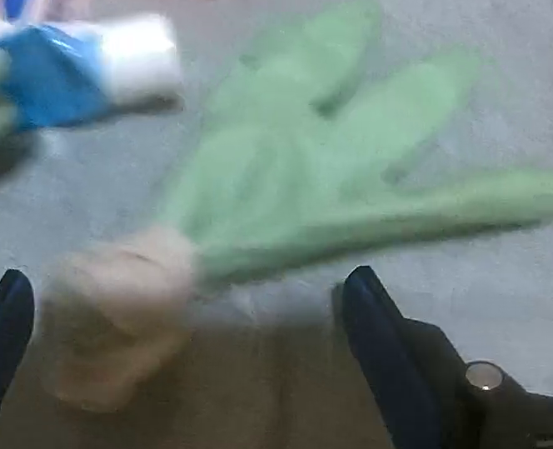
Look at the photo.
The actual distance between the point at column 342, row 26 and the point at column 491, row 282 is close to 101 mm.
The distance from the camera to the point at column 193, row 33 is 183 mm.
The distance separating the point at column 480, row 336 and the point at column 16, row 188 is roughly 150 mm.
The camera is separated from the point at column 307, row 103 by 150 mm.
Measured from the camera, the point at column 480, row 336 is 127 mm away.
